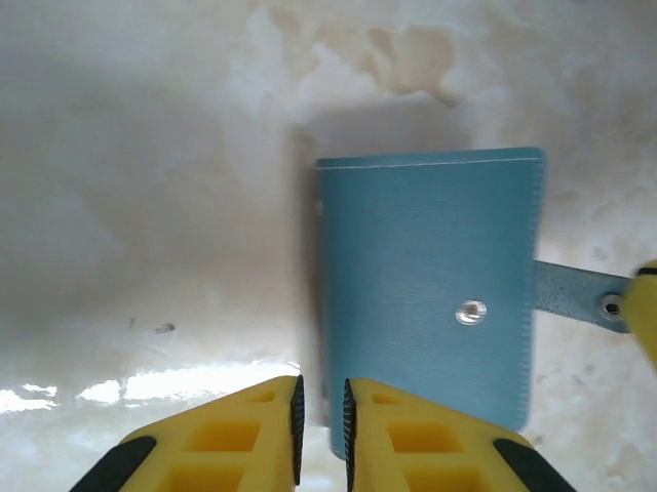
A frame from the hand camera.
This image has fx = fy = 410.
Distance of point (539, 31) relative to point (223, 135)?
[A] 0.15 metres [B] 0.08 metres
A
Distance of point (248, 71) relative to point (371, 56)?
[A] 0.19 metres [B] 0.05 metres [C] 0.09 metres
B
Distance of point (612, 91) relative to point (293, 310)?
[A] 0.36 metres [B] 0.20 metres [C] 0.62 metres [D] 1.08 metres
B
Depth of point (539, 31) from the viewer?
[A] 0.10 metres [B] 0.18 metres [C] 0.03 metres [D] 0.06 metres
B
